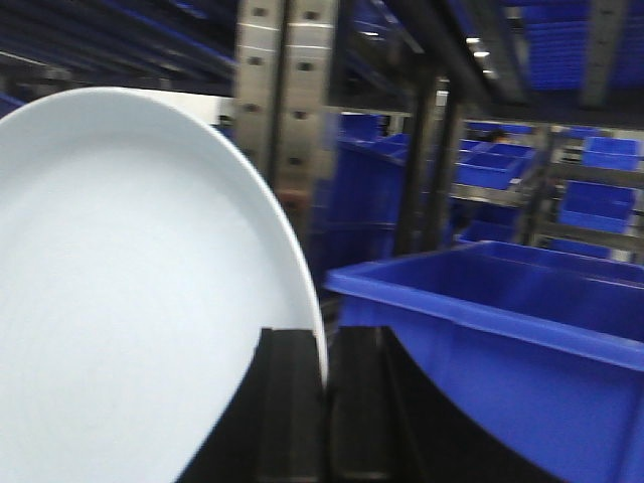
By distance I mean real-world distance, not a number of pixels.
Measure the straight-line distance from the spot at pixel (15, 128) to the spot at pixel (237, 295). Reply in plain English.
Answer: The estimated distance from the spot at pixel (237, 295) to the spot at pixel (15, 128) is 4.1 inches.
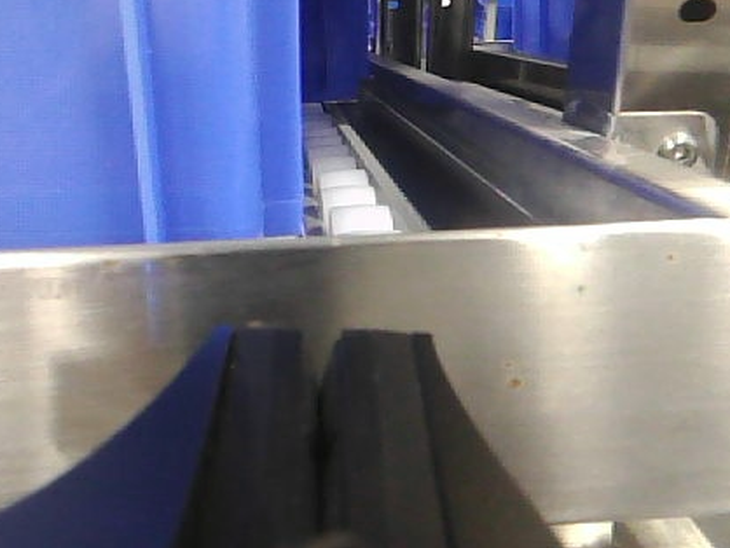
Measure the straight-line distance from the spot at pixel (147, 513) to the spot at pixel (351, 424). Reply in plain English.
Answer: The estimated distance from the spot at pixel (351, 424) to the spot at pixel (147, 513) is 1.1 inches.
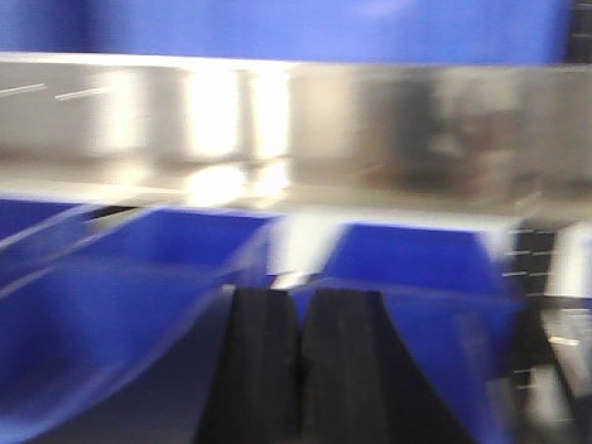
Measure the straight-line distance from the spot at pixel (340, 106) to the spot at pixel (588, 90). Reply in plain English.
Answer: The estimated distance from the spot at pixel (588, 90) to the spot at pixel (340, 106) is 6.0 inches.
